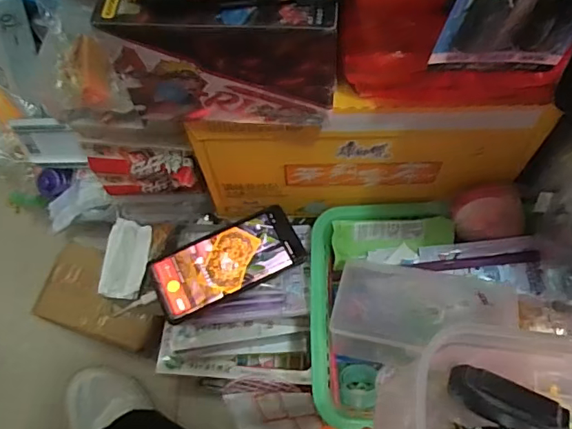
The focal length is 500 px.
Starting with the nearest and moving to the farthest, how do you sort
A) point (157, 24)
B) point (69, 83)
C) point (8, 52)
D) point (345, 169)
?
point (157, 24), point (69, 83), point (345, 169), point (8, 52)

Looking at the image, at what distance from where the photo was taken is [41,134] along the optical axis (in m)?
0.740

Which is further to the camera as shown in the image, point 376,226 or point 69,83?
point 376,226

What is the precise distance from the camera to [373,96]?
41.6cm

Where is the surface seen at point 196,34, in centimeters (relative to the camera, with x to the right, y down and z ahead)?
(-6.0, -12.1, 33.1)

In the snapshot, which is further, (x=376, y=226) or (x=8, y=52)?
(x=8, y=52)

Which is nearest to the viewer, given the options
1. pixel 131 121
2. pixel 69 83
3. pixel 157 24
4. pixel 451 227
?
pixel 157 24

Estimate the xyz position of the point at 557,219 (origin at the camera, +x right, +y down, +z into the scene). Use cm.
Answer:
(28.8, 0.5, 52.9)

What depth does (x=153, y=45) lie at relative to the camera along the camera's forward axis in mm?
342

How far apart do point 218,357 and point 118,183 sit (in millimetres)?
260

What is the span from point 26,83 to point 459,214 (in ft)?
2.193

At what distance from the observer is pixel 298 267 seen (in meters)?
0.573

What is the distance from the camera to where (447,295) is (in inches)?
21.19

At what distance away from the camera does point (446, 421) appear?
39.2 cm

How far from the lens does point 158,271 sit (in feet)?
1.780

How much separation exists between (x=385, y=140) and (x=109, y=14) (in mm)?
263

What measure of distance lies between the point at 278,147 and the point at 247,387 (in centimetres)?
34.8

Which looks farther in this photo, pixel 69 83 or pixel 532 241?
pixel 532 241

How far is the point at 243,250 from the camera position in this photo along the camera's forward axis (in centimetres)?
55.8

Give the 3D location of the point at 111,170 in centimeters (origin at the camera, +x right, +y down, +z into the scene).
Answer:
(-19.7, -5.1, 56.9)

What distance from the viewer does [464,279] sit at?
21.13 inches

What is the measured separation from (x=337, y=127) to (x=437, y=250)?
213 millimetres

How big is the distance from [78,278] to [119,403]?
17.9 cm
